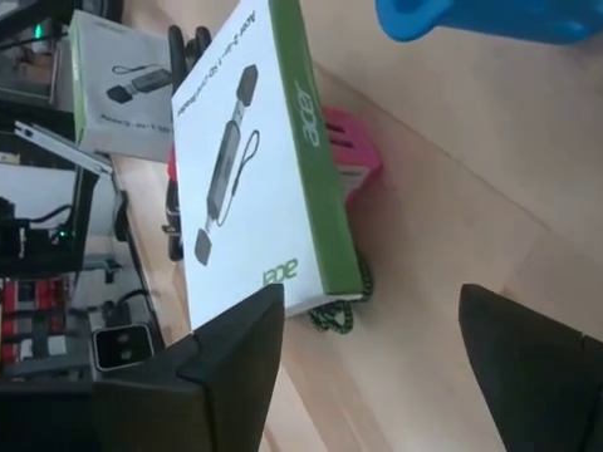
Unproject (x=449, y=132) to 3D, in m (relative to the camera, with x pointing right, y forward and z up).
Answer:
(0.050, 0.134, 0.031)

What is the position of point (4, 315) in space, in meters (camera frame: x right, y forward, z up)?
(-2.301, 3.340, -0.700)

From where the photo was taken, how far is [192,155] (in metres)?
0.177

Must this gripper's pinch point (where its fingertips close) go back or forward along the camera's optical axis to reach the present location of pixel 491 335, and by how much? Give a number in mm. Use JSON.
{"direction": "back", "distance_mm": 22}

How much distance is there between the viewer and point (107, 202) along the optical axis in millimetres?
604

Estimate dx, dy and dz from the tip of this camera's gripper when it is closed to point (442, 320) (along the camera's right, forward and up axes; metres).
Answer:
(0.028, 0.025, -0.012)

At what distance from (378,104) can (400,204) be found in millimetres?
42

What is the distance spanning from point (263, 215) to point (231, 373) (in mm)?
70

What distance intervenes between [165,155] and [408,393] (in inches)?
7.23

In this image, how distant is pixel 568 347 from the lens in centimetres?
6.6

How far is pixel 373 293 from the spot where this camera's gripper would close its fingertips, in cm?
5.3

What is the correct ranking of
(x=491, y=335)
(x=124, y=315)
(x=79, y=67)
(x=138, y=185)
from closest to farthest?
1. (x=491, y=335)
2. (x=79, y=67)
3. (x=124, y=315)
4. (x=138, y=185)

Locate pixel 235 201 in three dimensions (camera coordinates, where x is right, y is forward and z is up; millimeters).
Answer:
(-23, 146, 9)

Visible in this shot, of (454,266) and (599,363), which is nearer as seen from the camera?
(599,363)

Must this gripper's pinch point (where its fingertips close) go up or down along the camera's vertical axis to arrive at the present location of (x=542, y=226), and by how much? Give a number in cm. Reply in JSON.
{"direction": "up", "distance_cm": 1.9}

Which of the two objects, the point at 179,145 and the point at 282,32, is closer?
the point at 282,32

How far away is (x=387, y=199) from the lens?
0.512 feet

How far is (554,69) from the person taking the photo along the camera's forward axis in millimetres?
106

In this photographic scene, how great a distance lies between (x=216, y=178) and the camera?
0.520ft

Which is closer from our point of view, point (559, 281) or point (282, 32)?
point (559, 281)

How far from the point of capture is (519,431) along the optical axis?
0.249ft

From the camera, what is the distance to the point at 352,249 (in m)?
0.119

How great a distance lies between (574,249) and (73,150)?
2.092ft

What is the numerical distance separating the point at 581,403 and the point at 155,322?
37.6 cm

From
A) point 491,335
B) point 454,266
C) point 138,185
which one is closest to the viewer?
point 491,335

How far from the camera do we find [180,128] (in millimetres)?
191

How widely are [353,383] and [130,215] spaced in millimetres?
401
